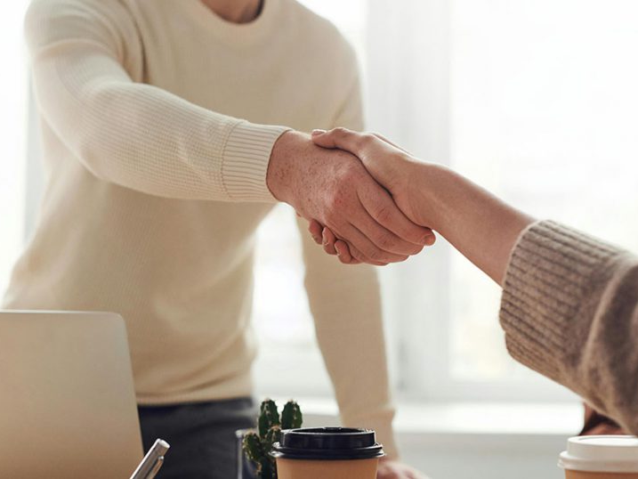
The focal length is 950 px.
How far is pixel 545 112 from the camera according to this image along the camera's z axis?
103 inches

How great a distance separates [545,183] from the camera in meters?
2.62

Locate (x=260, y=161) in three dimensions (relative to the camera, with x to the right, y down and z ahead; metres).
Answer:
(-0.08, -0.10, 1.27)

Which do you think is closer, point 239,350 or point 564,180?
point 239,350

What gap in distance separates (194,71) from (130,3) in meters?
0.16

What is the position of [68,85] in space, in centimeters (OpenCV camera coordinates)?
(-37, -23, 143)

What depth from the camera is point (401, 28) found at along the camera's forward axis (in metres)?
2.71

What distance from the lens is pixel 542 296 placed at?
77 centimetres

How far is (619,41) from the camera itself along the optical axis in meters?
2.58

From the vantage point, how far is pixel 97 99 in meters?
1.37

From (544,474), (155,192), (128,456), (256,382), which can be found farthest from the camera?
(256,382)

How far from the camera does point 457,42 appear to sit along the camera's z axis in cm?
268

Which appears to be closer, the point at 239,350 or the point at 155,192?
the point at 155,192

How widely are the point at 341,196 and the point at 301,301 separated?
1.47 metres

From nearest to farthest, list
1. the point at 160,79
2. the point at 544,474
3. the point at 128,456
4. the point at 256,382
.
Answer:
1. the point at 128,456
2. the point at 160,79
3. the point at 544,474
4. the point at 256,382

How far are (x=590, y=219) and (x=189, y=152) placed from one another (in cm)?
157

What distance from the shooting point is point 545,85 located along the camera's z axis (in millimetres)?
2622

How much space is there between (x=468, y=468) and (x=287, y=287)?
727mm

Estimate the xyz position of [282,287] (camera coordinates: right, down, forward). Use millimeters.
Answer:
(-104, 136, 2715)

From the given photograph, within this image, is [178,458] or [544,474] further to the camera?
[544,474]

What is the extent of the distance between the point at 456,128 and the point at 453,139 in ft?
0.11

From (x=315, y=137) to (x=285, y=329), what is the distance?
150cm

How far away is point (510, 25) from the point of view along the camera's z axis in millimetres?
2645
